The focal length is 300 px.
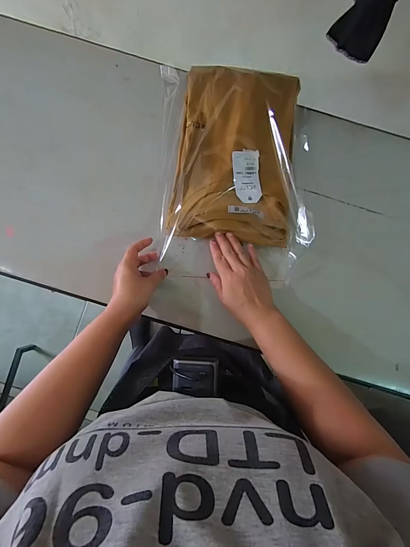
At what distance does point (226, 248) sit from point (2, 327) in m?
1.134

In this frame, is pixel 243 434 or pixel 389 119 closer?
pixel 243 434

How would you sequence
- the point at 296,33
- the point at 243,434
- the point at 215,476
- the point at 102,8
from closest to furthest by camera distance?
1. the point at 215,476
2. the point at 243,434
3. the point at 296,33
4. the point at 102,8

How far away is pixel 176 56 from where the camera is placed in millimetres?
1062

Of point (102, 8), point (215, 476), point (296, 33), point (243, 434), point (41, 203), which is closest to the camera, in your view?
point (215, 476)

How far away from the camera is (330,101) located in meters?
1.054

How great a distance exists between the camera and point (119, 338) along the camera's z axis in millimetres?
413

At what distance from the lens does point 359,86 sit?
1028 millimetres

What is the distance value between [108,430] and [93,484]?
0.050 metres

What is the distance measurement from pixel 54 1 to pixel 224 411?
4.937 feet

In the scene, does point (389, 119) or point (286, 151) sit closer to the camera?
point (286, 151)

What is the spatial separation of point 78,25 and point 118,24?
0.643 ft

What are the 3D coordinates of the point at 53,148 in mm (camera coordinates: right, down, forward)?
(-294, -243, 591)

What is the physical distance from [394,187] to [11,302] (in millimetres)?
1324

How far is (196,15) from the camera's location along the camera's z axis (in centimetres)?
97.2

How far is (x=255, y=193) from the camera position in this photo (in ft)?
1.666

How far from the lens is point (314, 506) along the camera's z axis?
205 millimetres

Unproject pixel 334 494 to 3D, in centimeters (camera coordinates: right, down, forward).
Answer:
(9.3, 15.9, 22.0)

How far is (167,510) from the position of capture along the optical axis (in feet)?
0.636

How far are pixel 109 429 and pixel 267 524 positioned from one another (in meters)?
0.139

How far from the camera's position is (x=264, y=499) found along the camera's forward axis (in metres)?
0.207

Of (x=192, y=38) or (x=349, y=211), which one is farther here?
(x=192, y=38)

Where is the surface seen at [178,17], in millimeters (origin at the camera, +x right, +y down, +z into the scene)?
(-85, -823, 979)
